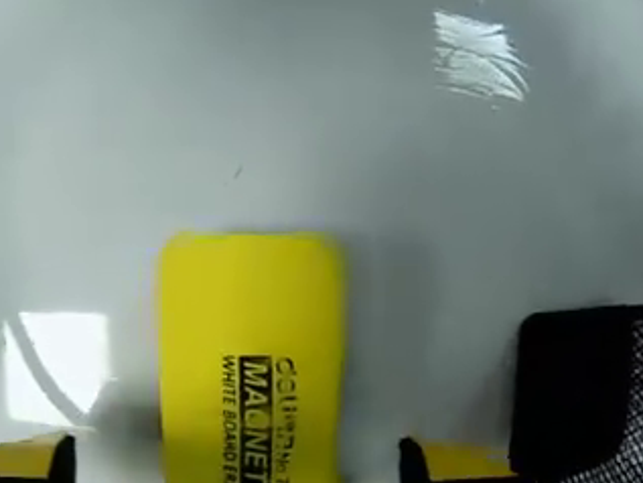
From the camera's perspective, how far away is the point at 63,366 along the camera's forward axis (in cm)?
11.7

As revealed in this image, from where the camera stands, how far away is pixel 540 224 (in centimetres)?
16.1

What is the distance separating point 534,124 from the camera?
169mm

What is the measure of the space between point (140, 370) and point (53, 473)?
0.059 m

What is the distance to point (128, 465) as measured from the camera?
0.383 ft

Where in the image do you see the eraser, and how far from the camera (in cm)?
(252, 410), 10.4 cm

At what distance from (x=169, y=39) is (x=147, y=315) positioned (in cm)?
10.2

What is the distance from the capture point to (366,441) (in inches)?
5.30

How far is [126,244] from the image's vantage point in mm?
128

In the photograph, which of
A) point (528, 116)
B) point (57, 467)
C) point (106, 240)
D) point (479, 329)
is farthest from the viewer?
point (528, 116)

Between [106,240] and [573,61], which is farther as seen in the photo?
[573,61]

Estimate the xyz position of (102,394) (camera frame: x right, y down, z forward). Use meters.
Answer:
(-0.069, 0.050, 0.119)

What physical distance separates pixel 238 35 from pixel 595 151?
0.172 metres

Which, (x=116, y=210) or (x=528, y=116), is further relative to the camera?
(x=528, y=116)

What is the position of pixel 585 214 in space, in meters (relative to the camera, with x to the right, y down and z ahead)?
(0.122, -0.013, 0.169)

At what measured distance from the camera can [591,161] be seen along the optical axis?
175mm

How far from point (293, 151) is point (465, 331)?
0.088 meters

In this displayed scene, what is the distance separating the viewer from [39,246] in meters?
0.121
